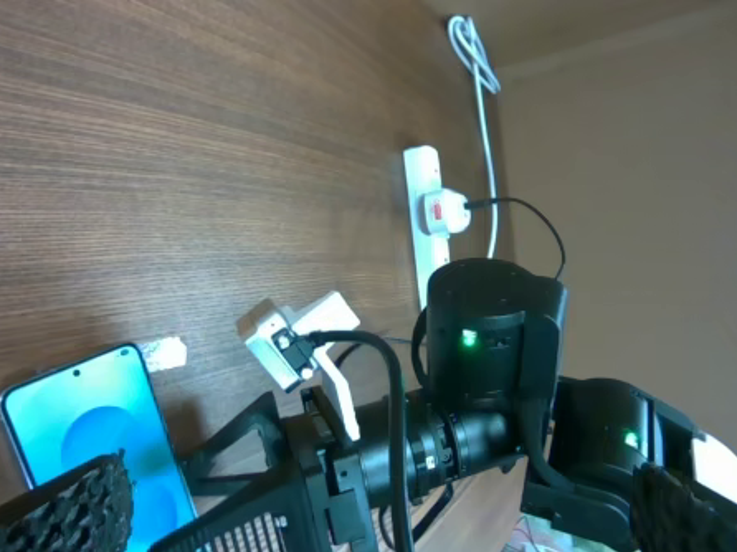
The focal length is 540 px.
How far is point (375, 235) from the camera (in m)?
0.55
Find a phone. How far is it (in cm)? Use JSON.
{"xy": [81, 414], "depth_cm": 26.4}
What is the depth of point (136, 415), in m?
0.29
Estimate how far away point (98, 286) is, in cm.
28.6
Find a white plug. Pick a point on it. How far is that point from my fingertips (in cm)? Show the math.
Where the fingertips would meet: pixel (387, 488), depth: about 9.5 cm
White plug: pixel (448, 217), depth: about 58.9 cm
Forward = object depth - fingertip depth = 58.9 - 9.5 = 49.4 cm
Right of the fingertips: about 6.3 cm
Down from the fingertips: about -12.3 cm
Distance = sqrt(forward^2 + right^2 + down^2) = sqrt(49.4^2 + 6.3^2 + (-12.3)^2) = 51.3 cm
